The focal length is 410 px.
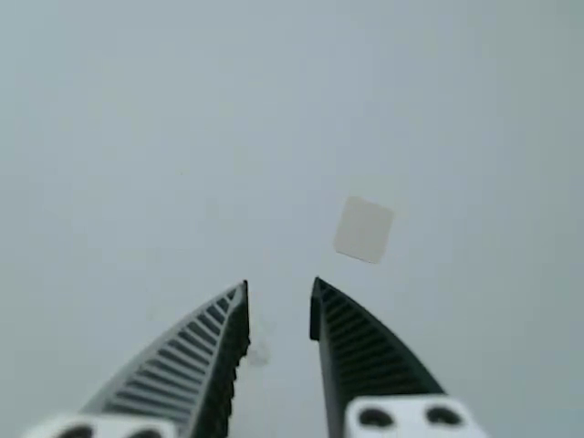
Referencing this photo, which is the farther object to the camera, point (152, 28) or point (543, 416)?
point (543, 416)

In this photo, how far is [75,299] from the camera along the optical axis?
1.209 ft

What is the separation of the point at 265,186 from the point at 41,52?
225mm

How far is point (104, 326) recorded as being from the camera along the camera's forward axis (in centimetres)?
37.7

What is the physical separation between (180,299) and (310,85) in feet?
0.816

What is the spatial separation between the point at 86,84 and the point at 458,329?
1.518 ft

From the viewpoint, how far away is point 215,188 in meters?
0.400

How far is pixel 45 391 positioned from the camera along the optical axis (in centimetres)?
36.5

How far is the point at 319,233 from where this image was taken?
430 mm

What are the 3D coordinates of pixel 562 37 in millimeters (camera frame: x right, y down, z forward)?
(313, -211, 472)

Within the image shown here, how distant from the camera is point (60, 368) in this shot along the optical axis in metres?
0.368

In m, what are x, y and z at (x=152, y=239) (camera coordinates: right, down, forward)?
(-0.129, 0.017, 0.385)

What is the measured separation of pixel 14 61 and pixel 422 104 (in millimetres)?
389

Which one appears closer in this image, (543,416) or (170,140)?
(170,140)

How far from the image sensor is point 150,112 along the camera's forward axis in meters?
0.380

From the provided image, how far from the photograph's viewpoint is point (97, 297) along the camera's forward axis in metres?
0.374

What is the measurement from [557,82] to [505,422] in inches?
16.10

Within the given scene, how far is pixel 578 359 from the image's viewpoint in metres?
0.519

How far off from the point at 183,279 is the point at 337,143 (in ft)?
0.678

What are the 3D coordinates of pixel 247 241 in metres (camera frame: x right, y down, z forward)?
(-0.043, 0.020, 0.410)
